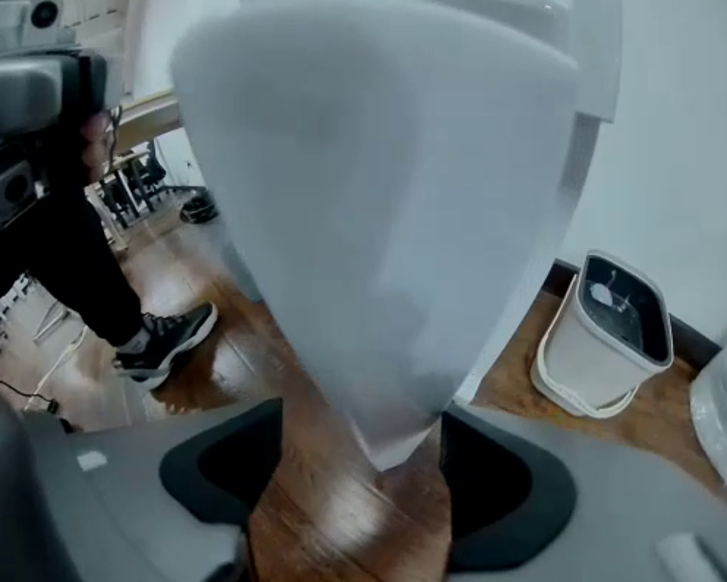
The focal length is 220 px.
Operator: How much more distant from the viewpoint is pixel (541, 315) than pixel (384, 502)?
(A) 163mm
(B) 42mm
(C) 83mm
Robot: A
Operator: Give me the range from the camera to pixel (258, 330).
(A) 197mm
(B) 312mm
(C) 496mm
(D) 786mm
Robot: C
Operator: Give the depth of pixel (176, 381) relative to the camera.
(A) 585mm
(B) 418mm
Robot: B
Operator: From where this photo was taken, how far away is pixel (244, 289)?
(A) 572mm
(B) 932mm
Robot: A
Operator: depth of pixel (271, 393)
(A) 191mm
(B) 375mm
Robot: B
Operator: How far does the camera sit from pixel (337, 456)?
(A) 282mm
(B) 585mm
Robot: A
